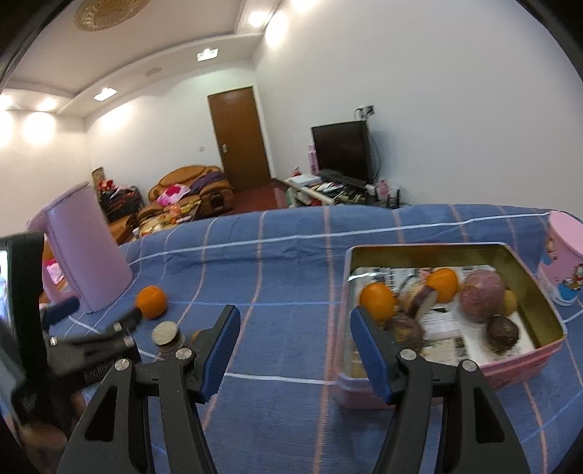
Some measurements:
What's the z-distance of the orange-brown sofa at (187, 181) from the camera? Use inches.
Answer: 128.6 inches
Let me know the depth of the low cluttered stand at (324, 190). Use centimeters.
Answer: 173.3 centimeters
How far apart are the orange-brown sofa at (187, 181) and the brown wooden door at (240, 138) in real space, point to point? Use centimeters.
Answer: 130.8 centimeters
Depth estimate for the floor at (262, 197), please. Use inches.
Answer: 141.0 inches
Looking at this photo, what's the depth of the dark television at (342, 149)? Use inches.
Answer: 60.2 inches
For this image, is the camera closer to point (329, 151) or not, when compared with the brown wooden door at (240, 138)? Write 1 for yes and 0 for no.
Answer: 1
